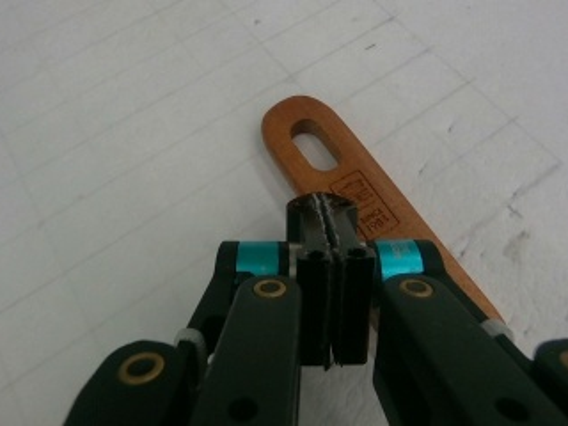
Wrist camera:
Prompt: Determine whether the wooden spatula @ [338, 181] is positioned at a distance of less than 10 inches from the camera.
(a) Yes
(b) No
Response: (a) Yes

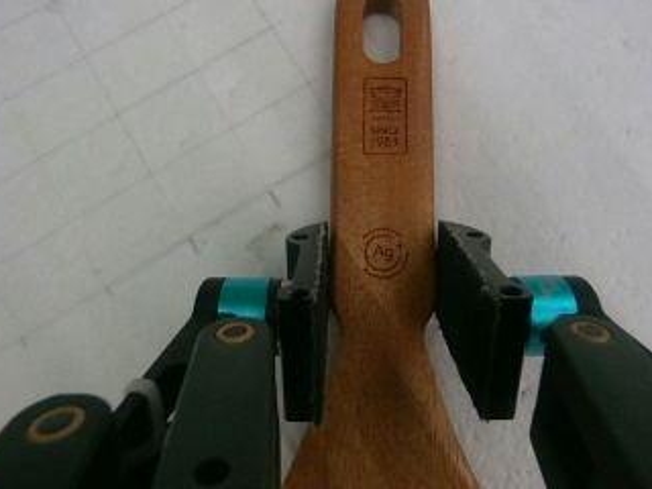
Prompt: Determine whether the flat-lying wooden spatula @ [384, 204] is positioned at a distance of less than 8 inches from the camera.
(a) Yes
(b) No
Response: (a) Yes

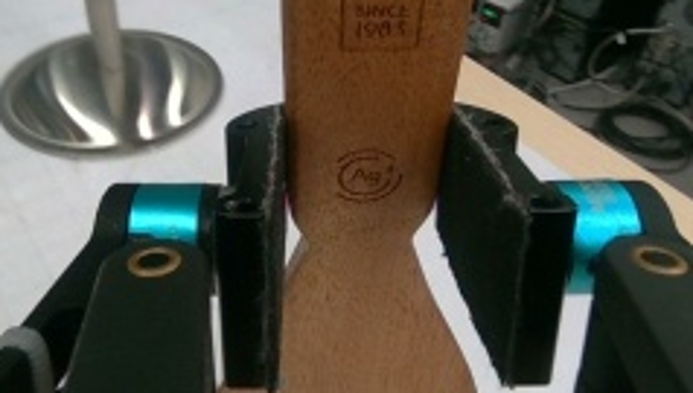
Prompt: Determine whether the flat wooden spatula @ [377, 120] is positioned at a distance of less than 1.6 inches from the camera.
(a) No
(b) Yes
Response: (a) No

